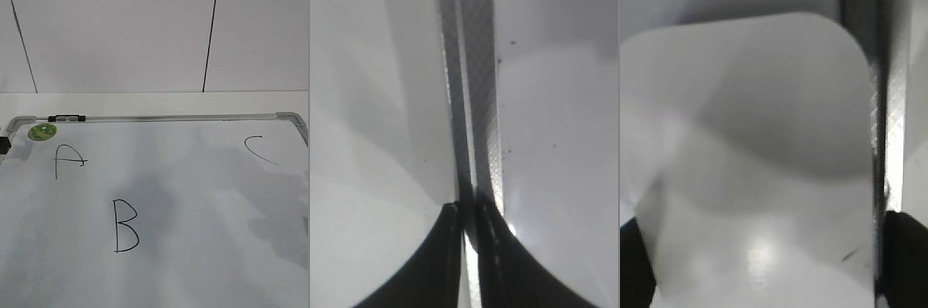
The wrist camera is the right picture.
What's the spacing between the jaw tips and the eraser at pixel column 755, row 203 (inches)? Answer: 1.2
